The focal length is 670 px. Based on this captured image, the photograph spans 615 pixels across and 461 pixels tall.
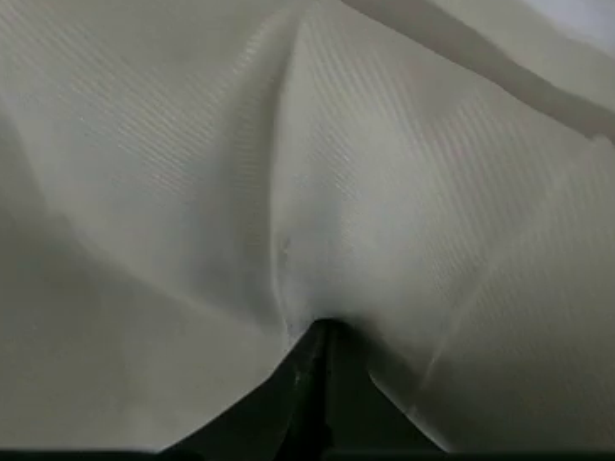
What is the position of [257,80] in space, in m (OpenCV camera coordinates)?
(-0.009, -0.028, 0.126)

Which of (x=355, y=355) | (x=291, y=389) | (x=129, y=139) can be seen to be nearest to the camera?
(x=291, y=389)

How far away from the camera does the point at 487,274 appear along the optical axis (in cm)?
10.6

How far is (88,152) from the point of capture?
15.4 cm

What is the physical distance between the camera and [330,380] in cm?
10.5

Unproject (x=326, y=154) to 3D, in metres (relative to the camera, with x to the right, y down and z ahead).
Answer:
(0.004, -0.014, 0.122)

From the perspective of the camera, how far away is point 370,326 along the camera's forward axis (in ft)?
0.42

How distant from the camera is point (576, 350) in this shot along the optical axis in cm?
10.0

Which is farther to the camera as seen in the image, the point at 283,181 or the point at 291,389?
the point at 283,181

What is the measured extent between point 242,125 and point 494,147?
0.166 feet

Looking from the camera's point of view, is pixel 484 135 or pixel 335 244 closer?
pixel 484 135

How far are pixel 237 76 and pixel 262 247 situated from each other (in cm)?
3.7

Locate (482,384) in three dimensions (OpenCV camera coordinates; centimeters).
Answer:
(3.1, 2.7, 11.4)

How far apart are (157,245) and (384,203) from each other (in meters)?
0.07

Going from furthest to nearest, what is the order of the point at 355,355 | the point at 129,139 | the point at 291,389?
the point at 129,139
the point at 355,355
the point at 291,389

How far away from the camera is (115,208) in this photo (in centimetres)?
16.1

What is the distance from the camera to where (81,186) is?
164mm

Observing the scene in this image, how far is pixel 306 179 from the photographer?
12.7 centimetres

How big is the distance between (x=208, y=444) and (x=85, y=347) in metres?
0.13

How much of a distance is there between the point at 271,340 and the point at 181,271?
2.7 centimetres

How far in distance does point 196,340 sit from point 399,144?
0.285 ft

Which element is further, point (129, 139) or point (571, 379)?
point (129, 139)

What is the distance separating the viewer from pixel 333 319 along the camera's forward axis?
0.450 feet
